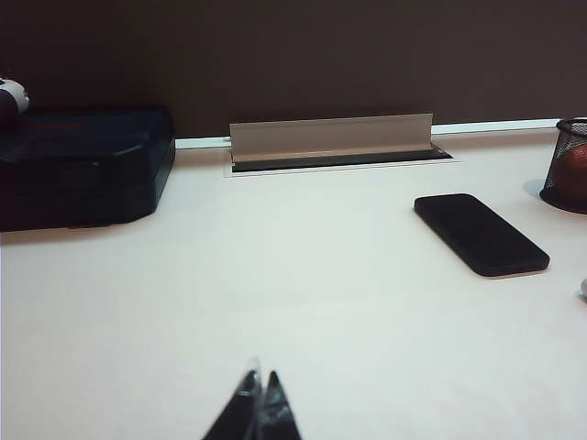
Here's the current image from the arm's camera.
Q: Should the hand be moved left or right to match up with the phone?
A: It's right for the phone.
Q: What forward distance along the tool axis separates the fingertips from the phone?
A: Roughly 308 millimeters.
